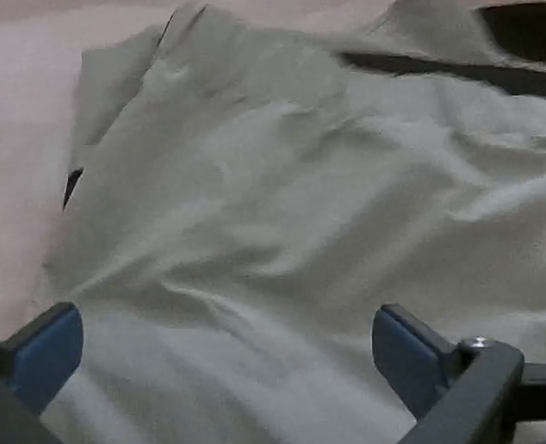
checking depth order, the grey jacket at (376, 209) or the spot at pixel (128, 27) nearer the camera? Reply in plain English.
The grey jacket at (376, 209) is closest.
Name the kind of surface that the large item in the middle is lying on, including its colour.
A pale pink surface
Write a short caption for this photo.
Gripper over wrinkled grey fabric
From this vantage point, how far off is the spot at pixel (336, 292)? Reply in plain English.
Estimated at 0.217 metres.
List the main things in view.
Grey fabric, pinkish surface, two gripper fingers
